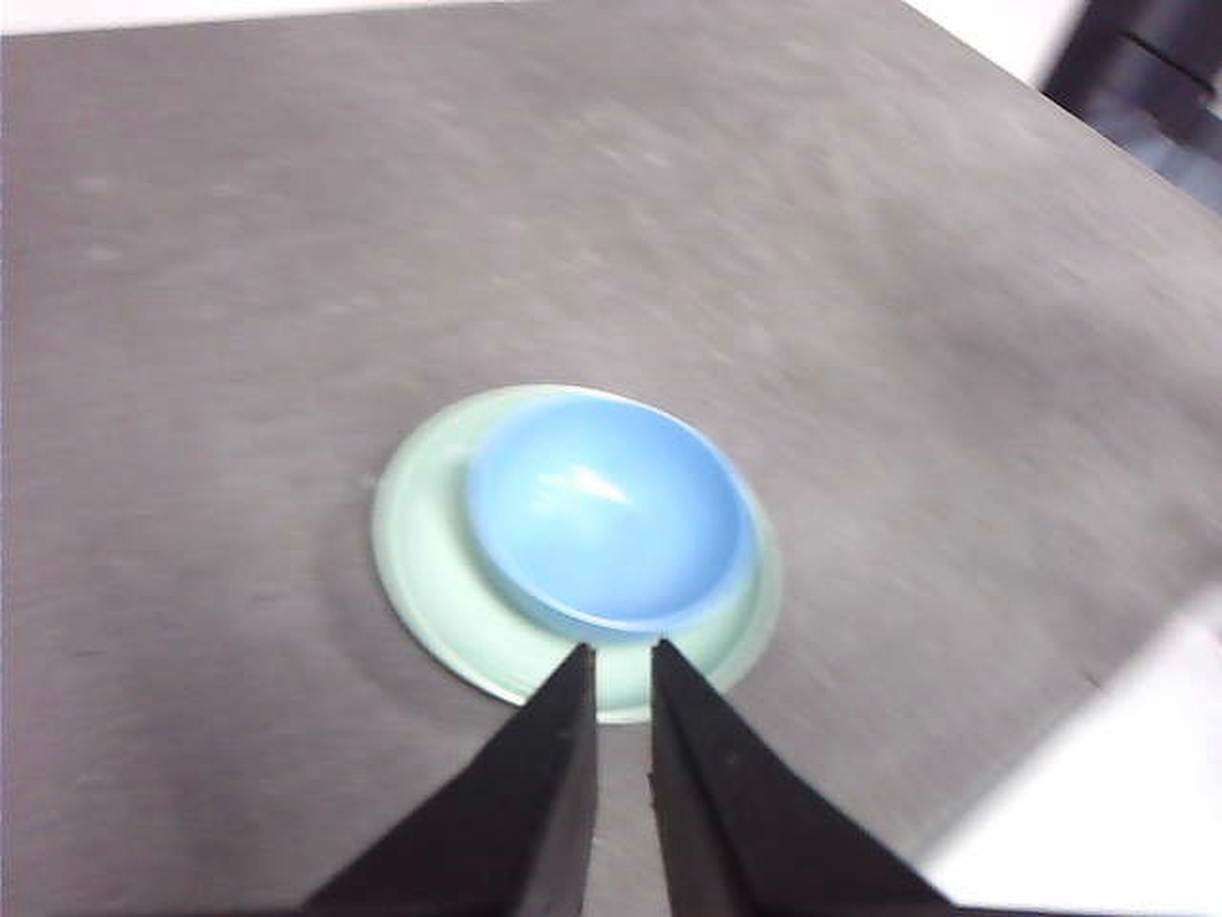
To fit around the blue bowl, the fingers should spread 14 centimetres.
